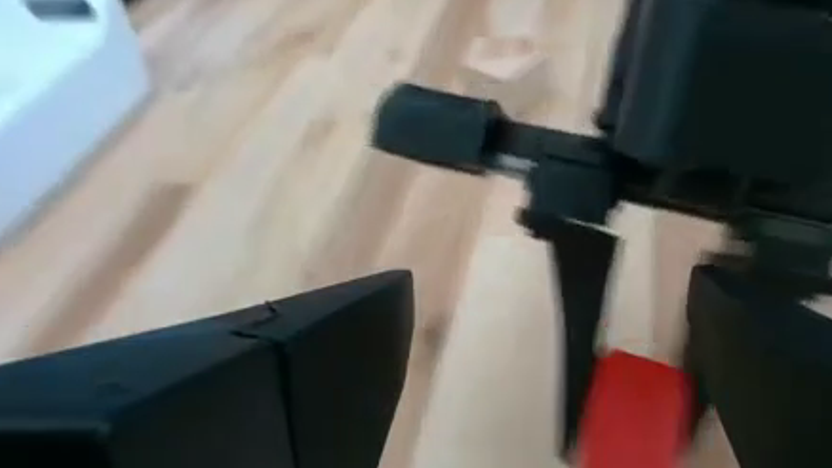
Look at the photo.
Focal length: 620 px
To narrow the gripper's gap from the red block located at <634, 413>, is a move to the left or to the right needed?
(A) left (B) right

(B) right

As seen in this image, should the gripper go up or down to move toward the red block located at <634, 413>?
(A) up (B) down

(B) down

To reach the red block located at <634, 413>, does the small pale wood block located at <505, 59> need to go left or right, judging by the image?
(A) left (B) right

(B) right

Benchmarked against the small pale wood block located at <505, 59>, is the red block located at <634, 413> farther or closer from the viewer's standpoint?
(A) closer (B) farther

(A) closer

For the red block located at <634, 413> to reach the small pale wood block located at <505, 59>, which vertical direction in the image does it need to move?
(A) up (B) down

(A) up

